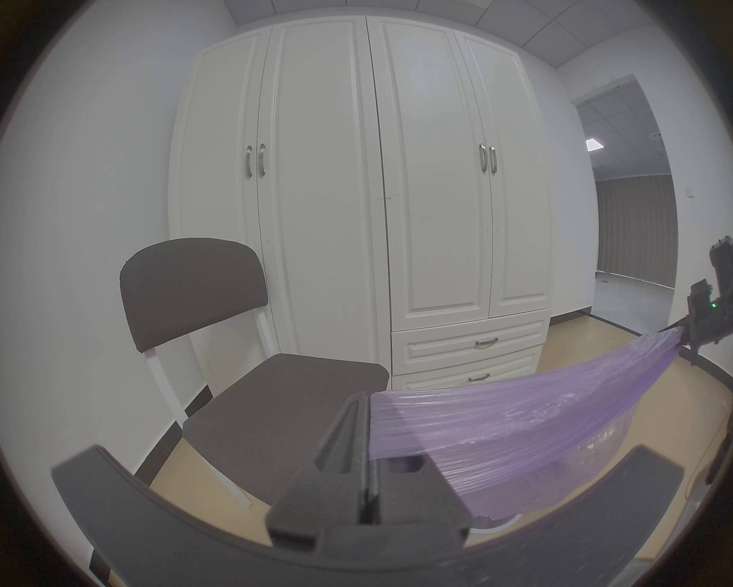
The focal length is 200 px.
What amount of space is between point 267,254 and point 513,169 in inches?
37.22

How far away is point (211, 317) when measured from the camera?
386 mm

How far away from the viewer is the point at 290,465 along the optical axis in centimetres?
21.7

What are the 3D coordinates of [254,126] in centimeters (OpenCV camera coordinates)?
(-36.9, -55.3, 47.4)

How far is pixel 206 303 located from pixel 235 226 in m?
0.300

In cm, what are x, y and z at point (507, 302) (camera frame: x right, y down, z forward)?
(56.8, 3.4, 69.3)

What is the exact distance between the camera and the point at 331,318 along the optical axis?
645 mm

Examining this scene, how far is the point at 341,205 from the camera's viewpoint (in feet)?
1.859

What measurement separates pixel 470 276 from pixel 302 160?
2.237ft

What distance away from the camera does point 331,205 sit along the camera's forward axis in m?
0.564

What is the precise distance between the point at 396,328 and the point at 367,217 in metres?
0.378

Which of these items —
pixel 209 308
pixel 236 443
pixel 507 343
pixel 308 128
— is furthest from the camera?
pixel 507 343

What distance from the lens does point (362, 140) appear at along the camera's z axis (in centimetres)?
52.2

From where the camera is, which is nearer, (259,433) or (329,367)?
(259,433)

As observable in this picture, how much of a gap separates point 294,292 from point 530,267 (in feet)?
2.997

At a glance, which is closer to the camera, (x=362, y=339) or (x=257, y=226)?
(x=257, y=226)

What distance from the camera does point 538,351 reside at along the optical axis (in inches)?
30.22

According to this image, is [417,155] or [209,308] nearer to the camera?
[209,308]

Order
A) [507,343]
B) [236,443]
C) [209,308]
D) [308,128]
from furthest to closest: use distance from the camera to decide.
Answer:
[507,343] > [308,128] > [209,308] > [236,443]

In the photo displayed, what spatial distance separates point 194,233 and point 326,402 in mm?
692

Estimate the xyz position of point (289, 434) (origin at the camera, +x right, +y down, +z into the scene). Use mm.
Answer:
(-131, 239, 282)

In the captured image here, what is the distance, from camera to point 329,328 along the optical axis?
0.653m

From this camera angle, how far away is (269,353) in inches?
22.75
